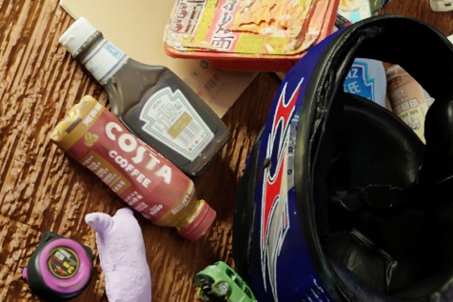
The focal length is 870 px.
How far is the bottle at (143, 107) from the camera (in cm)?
89.1
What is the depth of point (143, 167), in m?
0.824
